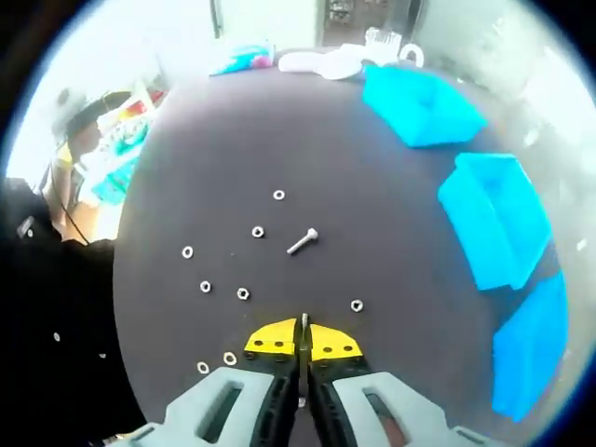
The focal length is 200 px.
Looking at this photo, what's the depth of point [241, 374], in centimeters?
5.1 centimeters
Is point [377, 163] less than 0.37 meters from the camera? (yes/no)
Yes
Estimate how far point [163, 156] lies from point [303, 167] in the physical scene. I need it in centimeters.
17.8 centimeters
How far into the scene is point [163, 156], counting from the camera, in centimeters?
18.2 centimeters
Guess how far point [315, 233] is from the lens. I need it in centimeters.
14.3 centimeters
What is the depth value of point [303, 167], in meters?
0.171 meters
